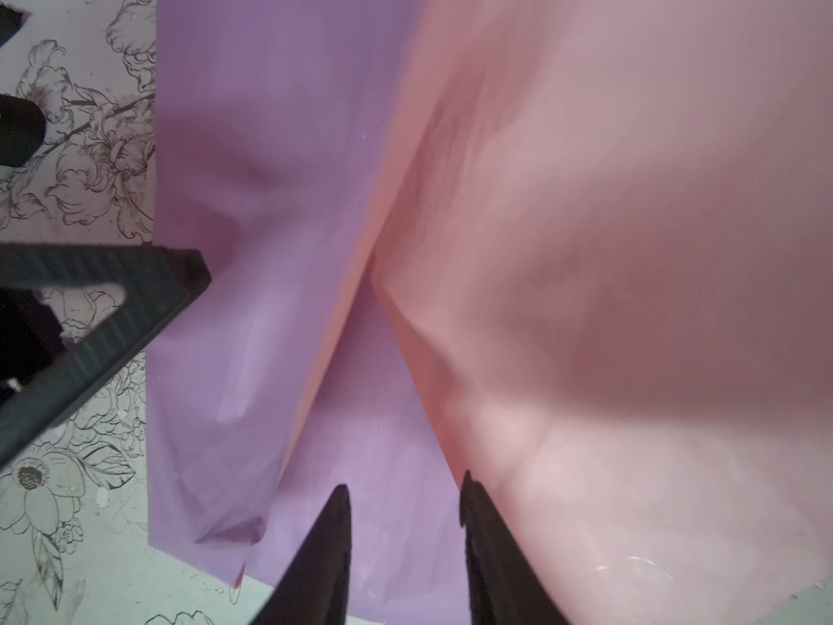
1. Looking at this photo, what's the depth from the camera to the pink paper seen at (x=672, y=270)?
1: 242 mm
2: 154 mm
2
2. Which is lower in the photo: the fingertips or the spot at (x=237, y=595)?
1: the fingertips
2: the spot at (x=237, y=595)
2
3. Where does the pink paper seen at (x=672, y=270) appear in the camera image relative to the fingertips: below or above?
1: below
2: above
2
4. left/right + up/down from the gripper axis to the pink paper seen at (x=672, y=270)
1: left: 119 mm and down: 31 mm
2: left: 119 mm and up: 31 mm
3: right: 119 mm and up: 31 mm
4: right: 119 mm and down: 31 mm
3
